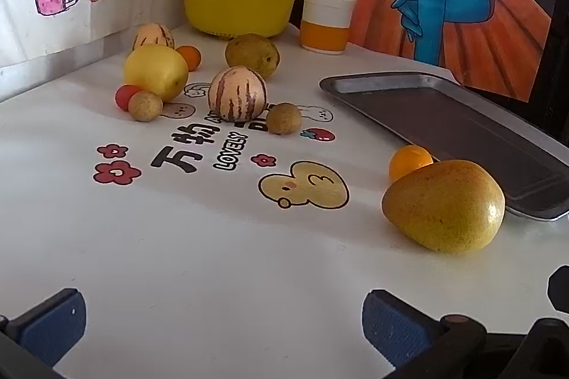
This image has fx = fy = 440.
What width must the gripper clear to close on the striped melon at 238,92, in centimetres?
My estimate is 4.9 centimetres.

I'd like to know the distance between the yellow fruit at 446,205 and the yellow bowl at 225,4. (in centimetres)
roughly 48.6 centimetres

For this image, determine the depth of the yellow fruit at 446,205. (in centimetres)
The yellow fruit at 446,205 sits about 21.3 centimetres away.

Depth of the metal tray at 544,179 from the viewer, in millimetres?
It's about 326 millimetres away.

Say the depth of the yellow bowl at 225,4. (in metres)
The yellow bowl at 225,4 sits about 0.595 metres away.

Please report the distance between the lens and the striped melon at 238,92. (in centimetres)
35.0 centimetres, roughly.

